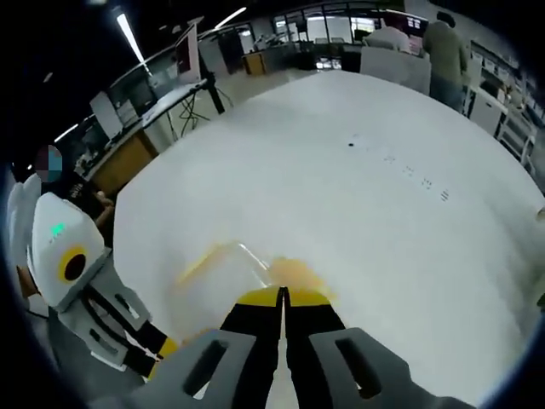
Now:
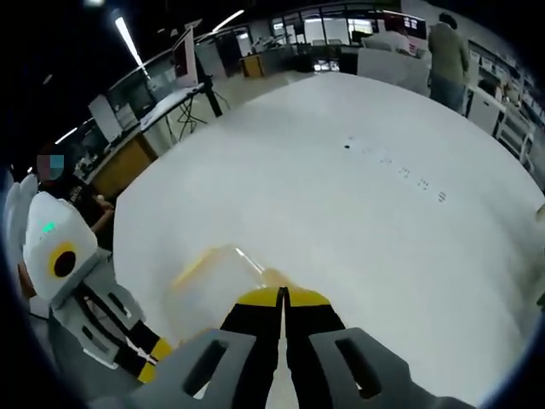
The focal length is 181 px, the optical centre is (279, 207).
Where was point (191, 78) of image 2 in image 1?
[194, 74]
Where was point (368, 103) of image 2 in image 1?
[371, 102]
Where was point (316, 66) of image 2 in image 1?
[318, 64]
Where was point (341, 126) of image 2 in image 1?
[345, 124]
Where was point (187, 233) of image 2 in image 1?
[191, 229]
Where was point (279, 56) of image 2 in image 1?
[282, 54]
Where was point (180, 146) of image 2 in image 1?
[181, 143]
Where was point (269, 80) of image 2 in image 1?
[271, 77]
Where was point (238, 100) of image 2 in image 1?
[241, 97]
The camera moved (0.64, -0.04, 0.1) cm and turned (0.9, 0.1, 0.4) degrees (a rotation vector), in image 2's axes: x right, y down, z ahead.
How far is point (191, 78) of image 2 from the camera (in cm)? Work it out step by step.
In image 1: (194, 74)
Lens distortion: too large to triangulate
Depth ≈ 48.1 cm
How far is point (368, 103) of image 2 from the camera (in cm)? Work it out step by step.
In image 1: (371, 102)
Lens distortion: too large to triangulate
Depth ≈ 45.2 cm
